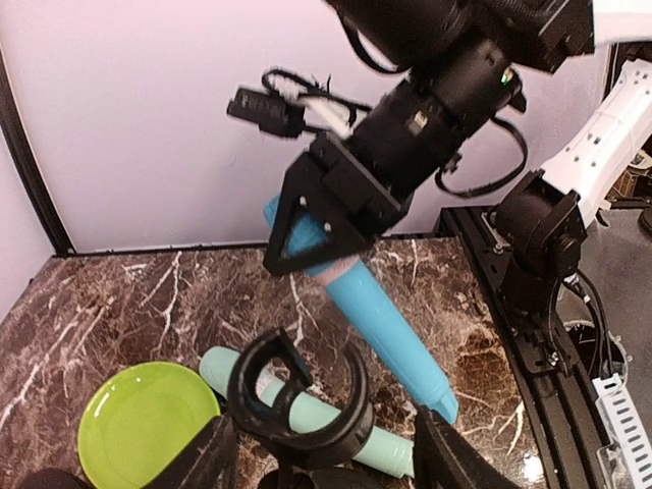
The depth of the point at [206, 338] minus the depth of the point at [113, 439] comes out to one hundred ten millimetres.
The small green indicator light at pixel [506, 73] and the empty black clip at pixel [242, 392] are one hundred ninety-nine millimetres apart.
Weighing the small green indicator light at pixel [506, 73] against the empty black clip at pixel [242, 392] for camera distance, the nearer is the empty black clip.
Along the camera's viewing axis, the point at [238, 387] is ninety-six millimetres out.
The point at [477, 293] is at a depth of three hundred eighty-five millimetres.
